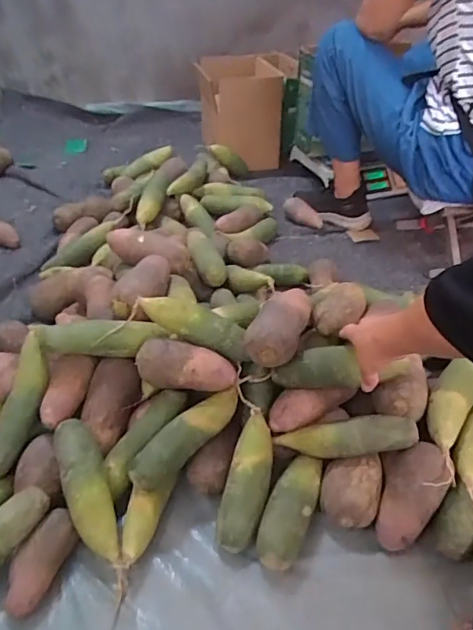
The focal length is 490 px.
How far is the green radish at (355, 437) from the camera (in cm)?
69.6
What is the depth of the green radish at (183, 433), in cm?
67.8
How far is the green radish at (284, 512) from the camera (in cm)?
66.3
